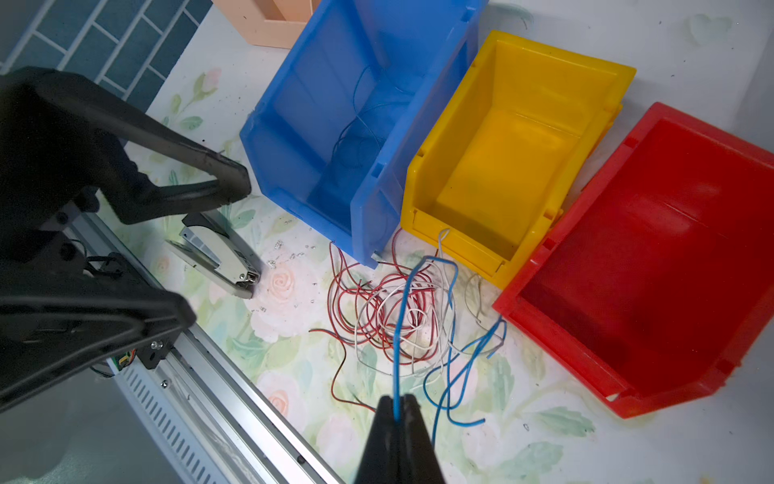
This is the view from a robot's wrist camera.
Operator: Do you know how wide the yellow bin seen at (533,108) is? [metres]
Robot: 0.116 m
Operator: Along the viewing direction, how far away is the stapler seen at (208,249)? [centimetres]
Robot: 35.6 cm
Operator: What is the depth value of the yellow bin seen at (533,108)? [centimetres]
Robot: 27.9 cm
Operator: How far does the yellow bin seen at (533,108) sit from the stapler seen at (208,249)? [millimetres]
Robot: 416 mm
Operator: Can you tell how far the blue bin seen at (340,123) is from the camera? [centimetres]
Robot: 34.1 cm
